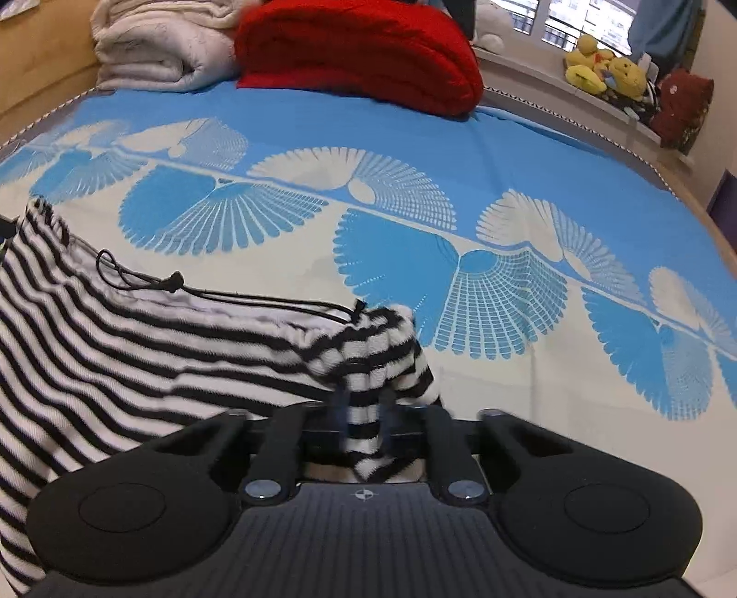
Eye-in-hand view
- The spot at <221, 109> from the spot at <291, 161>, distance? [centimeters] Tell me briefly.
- The distance separating the spot at <221, 109> and the spot at <291, 161> is roughly 29.4 cm.
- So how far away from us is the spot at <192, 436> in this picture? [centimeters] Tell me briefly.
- The distance between the lens and the spot at <192, 436> is 7.3 cm.
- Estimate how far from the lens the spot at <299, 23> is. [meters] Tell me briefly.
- The spot at <299, 23> appears at a camera distance of 0.527 m.
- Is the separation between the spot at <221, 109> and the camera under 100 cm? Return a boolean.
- true
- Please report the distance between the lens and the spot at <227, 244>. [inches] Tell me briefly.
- Seen from the camera, the spot at <227, 244> lies at a depth of 12.3 in.
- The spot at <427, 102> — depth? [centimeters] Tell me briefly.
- The z-distance from the camera to the spot at <427, 102> is 64.7 cm.
